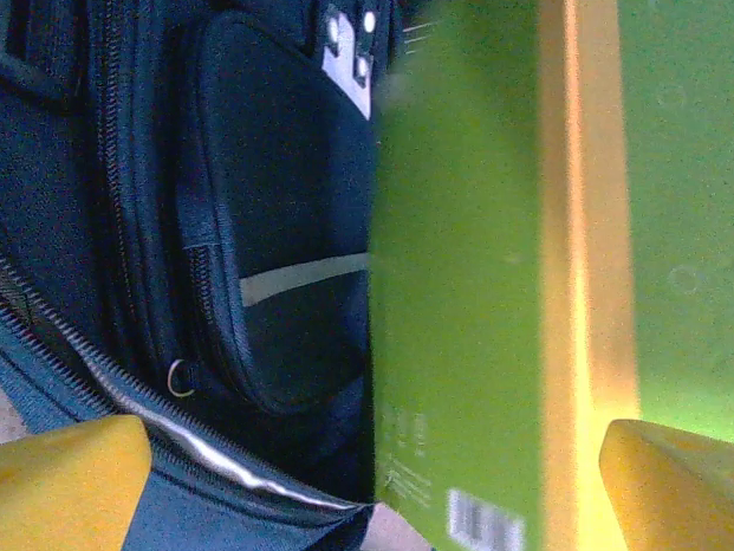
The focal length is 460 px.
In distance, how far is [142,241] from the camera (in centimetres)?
13.4

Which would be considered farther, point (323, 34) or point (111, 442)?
point (323, 34)

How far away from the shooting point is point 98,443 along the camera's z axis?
0.258 feet

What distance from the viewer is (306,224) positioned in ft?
0.70

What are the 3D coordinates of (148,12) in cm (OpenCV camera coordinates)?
(-6.4, -7.7, 13.2)

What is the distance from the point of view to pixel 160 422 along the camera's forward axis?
5.17 inches

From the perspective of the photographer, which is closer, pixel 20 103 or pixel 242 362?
pixel 20 103

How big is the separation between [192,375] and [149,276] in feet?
0.12

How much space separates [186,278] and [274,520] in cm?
9.6

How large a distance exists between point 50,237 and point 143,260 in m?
0.02

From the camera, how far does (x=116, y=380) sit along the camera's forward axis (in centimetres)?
12.3

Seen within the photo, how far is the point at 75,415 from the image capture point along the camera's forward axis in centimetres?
11.7

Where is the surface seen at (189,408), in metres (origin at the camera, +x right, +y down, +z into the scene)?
(-0.058, 0.043, 0.150)

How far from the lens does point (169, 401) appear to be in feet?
0.47

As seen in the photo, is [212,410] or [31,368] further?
[212,410]

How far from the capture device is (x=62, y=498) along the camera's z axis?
70 millimetres

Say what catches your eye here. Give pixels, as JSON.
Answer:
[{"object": "green book", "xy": [484, 286]}]
